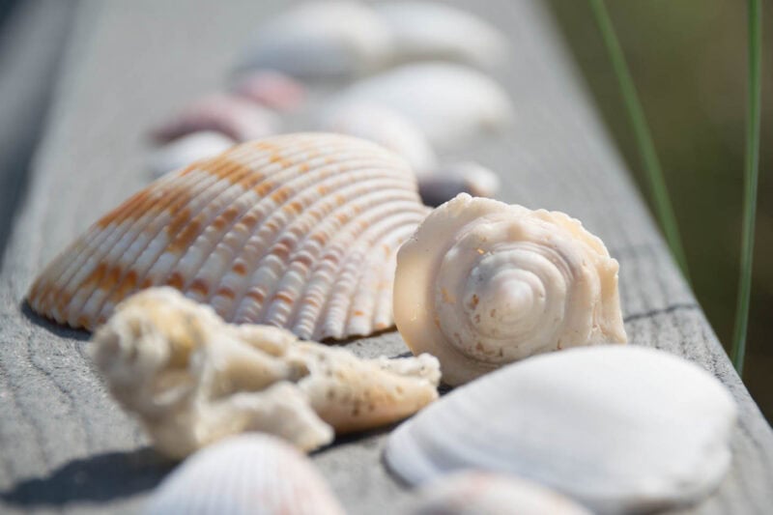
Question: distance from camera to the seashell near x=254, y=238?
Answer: Along the camera's viewing axis, the seashell near x=254, y=238 is 30.8 centimeters out.

